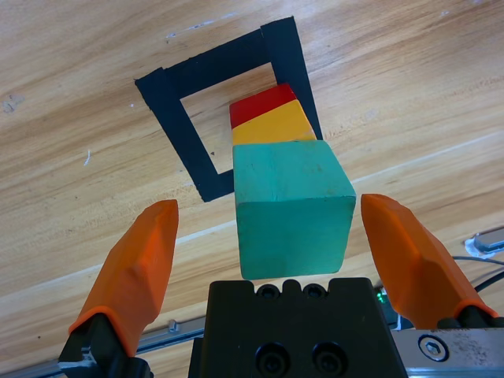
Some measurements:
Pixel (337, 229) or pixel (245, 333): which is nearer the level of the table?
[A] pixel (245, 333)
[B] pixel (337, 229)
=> B
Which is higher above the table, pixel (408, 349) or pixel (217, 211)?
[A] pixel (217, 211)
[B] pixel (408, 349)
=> B
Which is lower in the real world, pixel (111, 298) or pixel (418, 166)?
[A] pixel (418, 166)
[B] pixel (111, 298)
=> A
